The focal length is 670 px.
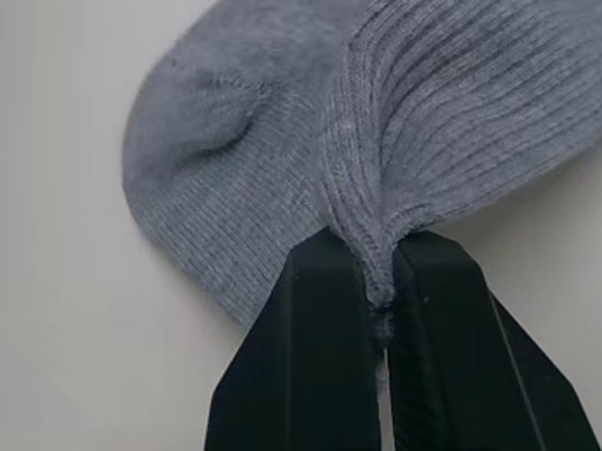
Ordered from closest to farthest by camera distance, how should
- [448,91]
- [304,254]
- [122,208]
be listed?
[304,254]
[448,91]
[122,208]

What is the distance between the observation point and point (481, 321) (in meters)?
0.070

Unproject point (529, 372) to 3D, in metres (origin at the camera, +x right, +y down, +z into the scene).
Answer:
(0.023, 0.015, 0.068)

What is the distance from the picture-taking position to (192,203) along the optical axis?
11.6cm

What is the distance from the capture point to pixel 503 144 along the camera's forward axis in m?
0.097

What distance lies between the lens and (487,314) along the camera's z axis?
0.232 ft

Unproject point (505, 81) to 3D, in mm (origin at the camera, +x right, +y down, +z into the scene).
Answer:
(31, -21, 99)

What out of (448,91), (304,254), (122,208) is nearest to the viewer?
(304,254)

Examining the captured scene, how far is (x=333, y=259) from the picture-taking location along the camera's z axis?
0.250 ft

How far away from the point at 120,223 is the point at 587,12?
0.093 metres

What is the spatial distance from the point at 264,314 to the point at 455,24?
0.179 ft

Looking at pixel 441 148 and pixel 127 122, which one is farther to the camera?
pixel 127 122

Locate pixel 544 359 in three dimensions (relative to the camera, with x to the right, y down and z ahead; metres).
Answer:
(0.025, 0.014, 0.070)

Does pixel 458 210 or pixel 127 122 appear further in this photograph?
pixel 127 122

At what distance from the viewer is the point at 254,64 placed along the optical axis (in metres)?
0.115

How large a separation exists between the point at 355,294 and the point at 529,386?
0.75 inches

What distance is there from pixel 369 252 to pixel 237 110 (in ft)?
0.141

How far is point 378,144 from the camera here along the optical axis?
94 millimetres

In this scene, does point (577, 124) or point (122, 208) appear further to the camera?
point (122, 208)

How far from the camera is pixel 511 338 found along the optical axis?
71 mm

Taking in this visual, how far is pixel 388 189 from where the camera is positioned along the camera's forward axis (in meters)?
0.094

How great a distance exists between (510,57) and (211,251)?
0.056 m

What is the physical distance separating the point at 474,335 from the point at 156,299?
0.245ft
